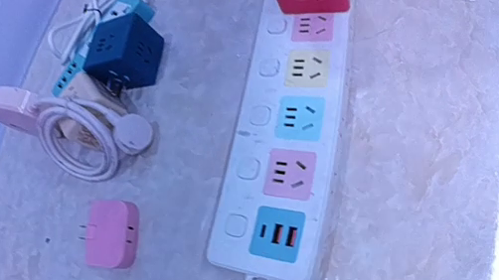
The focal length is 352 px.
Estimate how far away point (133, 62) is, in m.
0.332
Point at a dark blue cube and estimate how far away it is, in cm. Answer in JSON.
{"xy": [124, 48], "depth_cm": 32.1}
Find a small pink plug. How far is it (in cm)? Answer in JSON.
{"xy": [114, 232], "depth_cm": 31.8}
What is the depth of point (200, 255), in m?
0.286
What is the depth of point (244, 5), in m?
0.336
